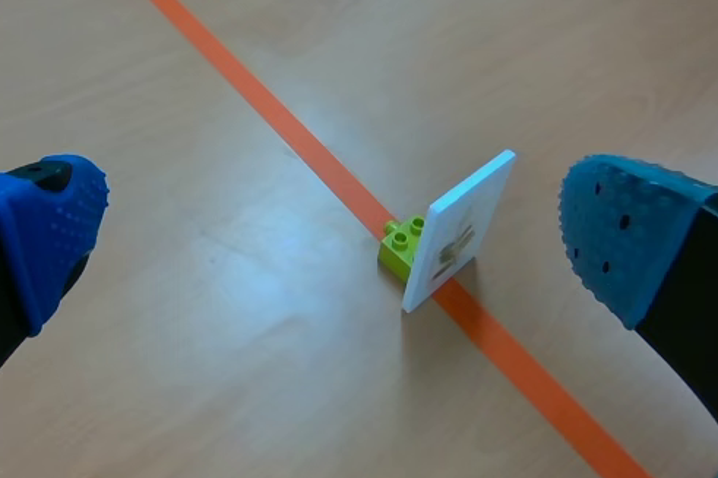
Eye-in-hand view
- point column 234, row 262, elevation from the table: 0 millimeters
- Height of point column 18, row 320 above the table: 218 millimeters
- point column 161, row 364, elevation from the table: 0 millimeters
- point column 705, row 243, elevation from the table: 239 millimeters
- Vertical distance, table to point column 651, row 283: 228 millimeters
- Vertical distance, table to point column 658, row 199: 237 millimeters
